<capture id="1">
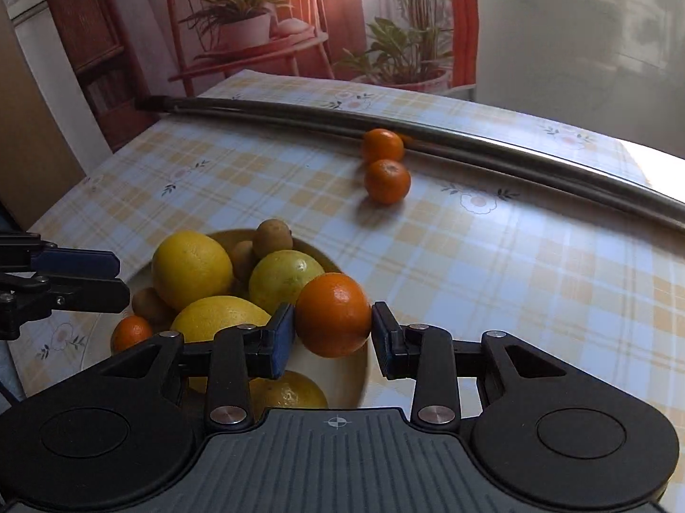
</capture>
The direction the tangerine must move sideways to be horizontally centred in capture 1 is right.
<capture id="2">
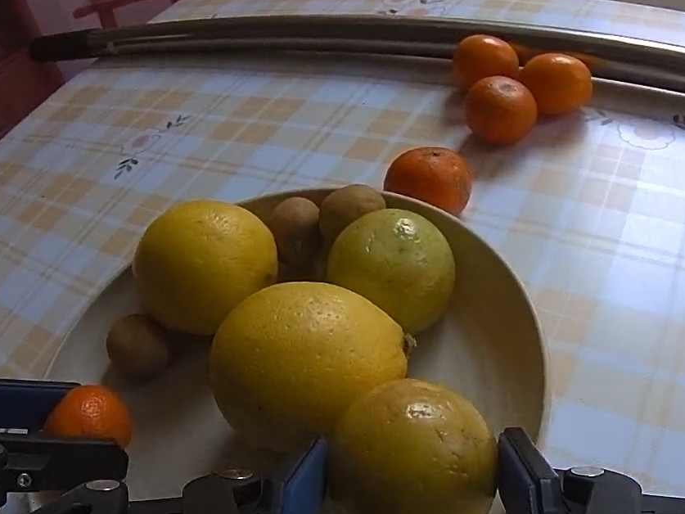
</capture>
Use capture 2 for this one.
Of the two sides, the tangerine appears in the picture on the right.
